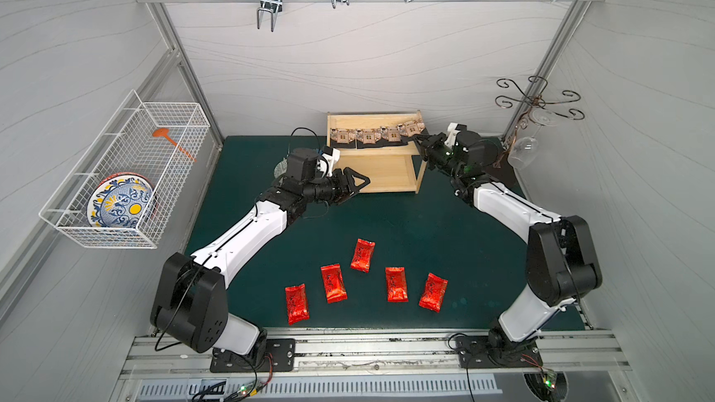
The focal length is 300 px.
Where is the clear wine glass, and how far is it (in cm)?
(524, 145), 92.2 cm
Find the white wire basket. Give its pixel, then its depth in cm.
(155, 148), 77.4 cm
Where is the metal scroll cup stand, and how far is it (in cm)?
(504, 102), 87.7 cm
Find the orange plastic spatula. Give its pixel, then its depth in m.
(160, 131), 0.802 m
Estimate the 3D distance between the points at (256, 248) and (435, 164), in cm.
49.2
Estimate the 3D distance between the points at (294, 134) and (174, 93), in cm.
57.1
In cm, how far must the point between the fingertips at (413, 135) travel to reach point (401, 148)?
5.5
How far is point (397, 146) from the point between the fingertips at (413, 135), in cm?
5.9
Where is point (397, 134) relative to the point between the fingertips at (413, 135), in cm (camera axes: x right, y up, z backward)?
-3.9, 1.0, -5.6
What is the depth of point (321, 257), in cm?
92.4
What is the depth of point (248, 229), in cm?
53.0
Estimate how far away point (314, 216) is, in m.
0.699
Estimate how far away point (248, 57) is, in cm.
100.1
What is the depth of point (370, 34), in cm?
92.7
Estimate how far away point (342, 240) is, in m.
0.955
